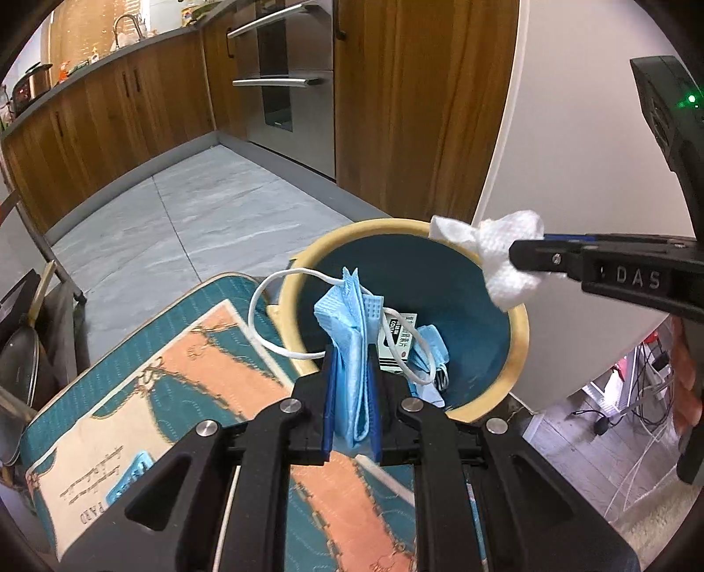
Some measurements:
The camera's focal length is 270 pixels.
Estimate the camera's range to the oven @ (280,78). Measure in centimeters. 55.2 cm.
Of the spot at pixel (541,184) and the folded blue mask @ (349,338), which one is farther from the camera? The spot at pixel (541,184).
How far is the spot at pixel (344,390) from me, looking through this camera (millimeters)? 100 mm.
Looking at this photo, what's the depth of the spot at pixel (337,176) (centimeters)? 69.2 cm.
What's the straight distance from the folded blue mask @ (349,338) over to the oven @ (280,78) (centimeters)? 75.5 cm.
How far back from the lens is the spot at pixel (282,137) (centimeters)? 78.5 cm.
